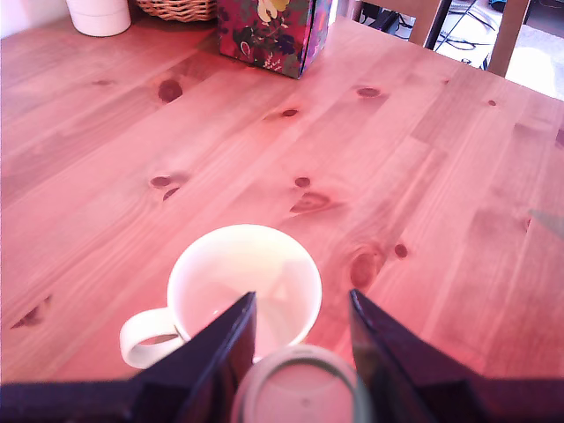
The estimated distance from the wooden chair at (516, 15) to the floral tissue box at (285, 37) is 37.8 centimetres.
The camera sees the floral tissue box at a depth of 45.3 centimetres.
